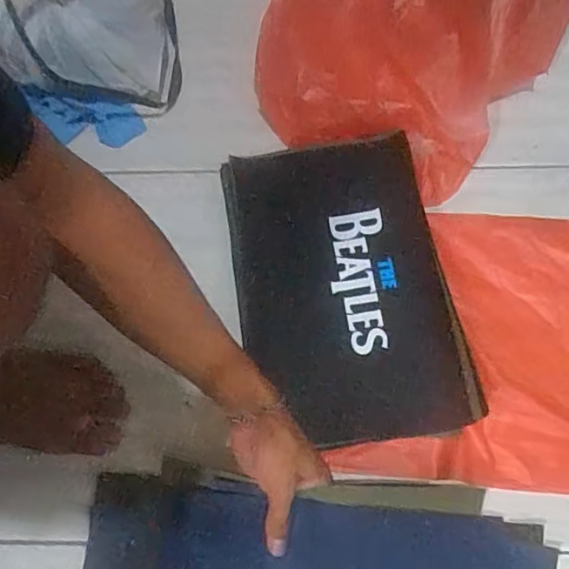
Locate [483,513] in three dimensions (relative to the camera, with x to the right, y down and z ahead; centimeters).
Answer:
(18.2, 20.9, 51.6)

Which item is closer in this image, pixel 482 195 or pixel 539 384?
pixel 539 384

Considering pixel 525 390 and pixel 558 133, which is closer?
pixel 525 390

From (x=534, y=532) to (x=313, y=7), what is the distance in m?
0.626

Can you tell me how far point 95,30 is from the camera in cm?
64.9

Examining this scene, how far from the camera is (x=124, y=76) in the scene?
0.677 meters

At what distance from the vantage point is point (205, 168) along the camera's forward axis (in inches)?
26.77

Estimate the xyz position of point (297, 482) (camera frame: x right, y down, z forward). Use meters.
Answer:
(0.012, 0.167, 0.479)

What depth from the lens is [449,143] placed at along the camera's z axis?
24.53 inches

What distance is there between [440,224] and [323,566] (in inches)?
14.59

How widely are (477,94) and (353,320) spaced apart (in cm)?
28.8

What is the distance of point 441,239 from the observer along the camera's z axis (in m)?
0.624

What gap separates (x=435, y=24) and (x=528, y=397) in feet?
1.400

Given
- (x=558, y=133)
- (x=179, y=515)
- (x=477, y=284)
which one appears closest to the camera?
(x=179, y=515)

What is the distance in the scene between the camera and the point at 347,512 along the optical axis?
1.644 ft

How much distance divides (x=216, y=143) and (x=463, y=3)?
0.327 metres

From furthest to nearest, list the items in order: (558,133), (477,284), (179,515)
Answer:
(558,133) > (477,284) > (179,515)

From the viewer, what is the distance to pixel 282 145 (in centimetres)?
67.5

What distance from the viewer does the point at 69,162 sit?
1.231 ft

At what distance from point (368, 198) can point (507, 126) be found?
19.4 centimetres

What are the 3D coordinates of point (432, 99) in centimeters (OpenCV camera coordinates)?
(17.0, -21.2, 64.0)

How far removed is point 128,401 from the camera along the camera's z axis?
1.881 ft

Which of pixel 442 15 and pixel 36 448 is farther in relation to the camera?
pixel 442 15
